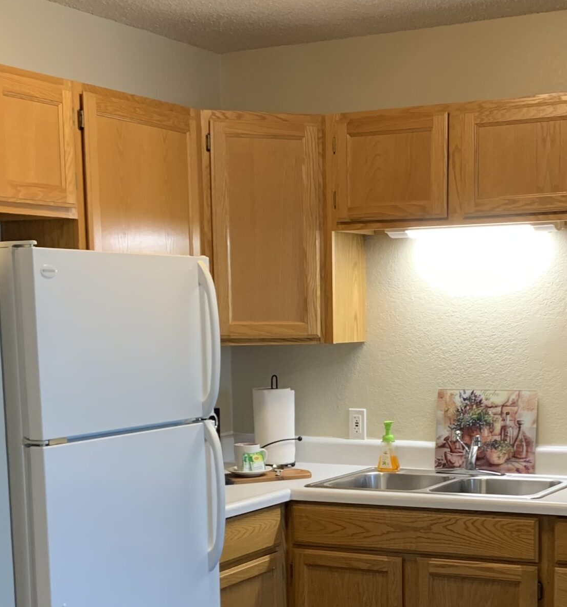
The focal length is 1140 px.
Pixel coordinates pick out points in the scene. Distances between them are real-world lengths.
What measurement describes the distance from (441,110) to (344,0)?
0.47 m

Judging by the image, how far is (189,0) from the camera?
153 inches

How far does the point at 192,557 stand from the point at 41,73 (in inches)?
66.4

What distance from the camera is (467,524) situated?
11.2 feet

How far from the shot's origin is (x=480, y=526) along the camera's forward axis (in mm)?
3408

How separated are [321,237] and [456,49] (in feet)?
2.74

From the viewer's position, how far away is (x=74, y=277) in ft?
8.87

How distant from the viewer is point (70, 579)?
8.70 ft

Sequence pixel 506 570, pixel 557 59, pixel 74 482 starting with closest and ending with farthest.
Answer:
pixel 74 482
pixel 506 570
pixel 557 59

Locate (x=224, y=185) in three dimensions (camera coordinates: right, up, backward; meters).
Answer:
(-0.20, 0.40, -4.02)

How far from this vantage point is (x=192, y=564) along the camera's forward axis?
3.05m

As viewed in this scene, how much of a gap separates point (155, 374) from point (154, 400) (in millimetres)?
66

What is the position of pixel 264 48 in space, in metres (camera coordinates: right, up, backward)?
(-0.07, 0.98, -4.56)

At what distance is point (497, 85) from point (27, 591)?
2.44 m

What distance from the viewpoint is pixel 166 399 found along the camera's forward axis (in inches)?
117

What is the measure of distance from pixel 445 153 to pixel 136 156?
3.32 feet

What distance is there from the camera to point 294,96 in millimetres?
4484

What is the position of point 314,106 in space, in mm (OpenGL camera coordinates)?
(121, 743, -4434)

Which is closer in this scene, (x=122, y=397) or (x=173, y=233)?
(x=122, y=397)

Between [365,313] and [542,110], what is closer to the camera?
[542,110]

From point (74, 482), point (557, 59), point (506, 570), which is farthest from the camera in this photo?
point (557, 59)

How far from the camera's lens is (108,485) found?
2766 millimetres

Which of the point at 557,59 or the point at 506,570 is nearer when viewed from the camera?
the point at 506,570
